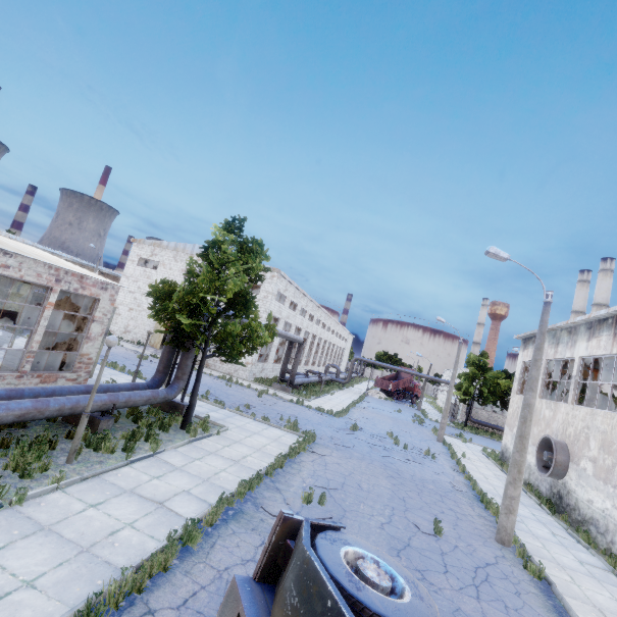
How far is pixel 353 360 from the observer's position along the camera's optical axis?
49.4m

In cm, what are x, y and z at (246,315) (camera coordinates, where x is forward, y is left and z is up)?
(1462, 276, -34)

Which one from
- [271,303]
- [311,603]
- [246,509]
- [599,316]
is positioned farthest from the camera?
[271,303]

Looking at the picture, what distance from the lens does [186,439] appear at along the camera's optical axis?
41.5ft

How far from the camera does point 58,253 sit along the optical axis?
4763 cm

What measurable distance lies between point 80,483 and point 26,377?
6006 mm

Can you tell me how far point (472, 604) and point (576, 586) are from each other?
4.75 meters

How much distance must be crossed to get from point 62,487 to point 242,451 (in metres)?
6.31

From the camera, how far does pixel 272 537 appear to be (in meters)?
3.39

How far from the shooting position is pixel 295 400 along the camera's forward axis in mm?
28042

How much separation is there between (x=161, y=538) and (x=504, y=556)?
399 inches

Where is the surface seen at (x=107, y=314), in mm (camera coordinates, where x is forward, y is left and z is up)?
(14167, 8607, -282)

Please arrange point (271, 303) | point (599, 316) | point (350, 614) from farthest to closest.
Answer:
point (271, 303)
point (599, 316)
point (350, 614)

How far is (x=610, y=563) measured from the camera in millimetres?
11263

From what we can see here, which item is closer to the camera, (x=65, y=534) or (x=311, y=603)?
(x=311, y=603)

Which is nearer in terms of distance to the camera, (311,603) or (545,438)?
(311,603)

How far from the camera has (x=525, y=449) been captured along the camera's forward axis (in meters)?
11.2

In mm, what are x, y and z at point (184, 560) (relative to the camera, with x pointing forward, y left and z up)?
(6401, 2416, -4915)

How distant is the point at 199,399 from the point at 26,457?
11118 mm

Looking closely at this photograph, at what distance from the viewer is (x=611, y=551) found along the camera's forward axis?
12084 millimetres

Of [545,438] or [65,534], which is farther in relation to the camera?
[545,438]

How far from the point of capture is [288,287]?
36453 millimetres

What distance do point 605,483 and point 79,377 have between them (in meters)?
22.1
